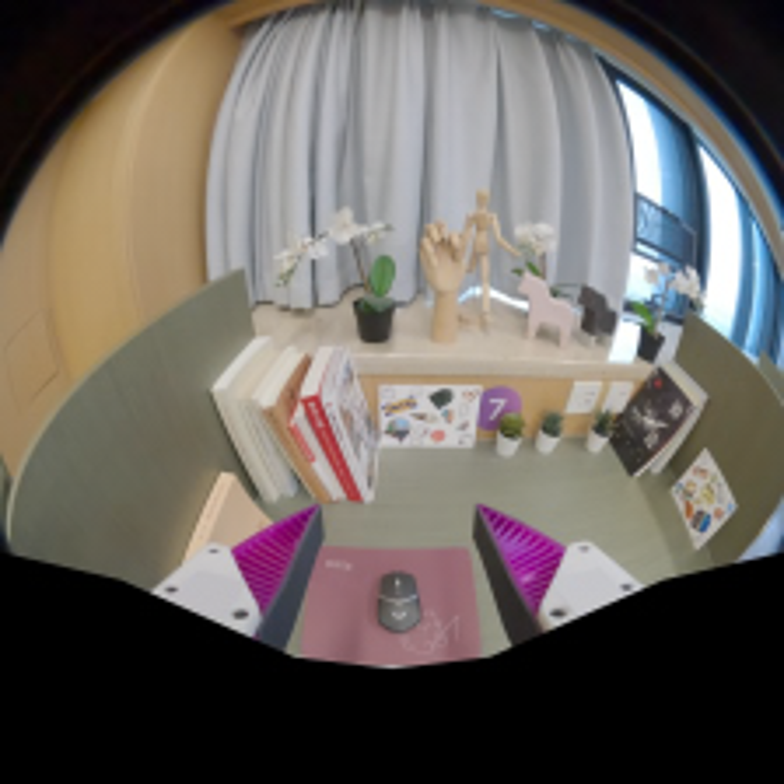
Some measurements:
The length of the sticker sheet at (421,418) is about 21.1 cm.
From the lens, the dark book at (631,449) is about 57.7 cm away.
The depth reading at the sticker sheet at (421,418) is 64.8 cm.
